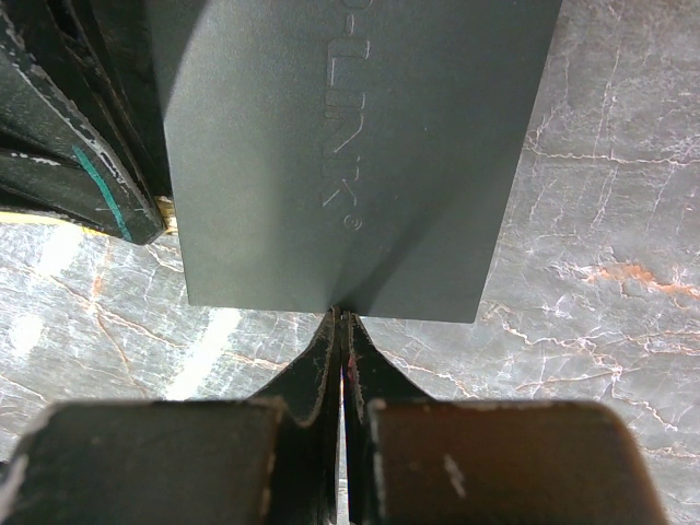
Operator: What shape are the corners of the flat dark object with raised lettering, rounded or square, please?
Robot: Square, with sharp corners
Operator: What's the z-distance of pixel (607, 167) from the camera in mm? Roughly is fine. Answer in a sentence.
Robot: From the viewpoint of this photo, pixel (607, 167) is 146 mm away.
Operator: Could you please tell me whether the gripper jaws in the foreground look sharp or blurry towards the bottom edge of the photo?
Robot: Blurry
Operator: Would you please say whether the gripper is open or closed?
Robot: The gripper looks closed, or very nearly so, with its tips together.
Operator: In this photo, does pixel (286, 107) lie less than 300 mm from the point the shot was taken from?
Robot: Yes.
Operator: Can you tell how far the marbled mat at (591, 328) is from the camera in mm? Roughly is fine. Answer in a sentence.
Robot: The distance from the camera to the marbled mat at (591, 328) comes out to 182 mm.
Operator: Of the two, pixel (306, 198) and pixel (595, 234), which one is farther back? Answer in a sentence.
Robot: For pixel (306, 198) versus pixel (595, 234), the deeper object is pixel (595, 234).
